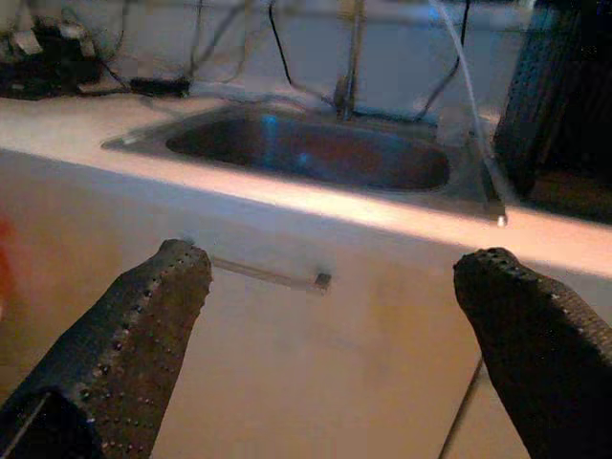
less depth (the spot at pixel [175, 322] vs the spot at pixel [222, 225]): the spot at pixel [175, 322]
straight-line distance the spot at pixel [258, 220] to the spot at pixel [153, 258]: 32.8cm
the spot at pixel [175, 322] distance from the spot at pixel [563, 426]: 7.5cm
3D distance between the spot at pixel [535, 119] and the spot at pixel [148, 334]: 49.8cm
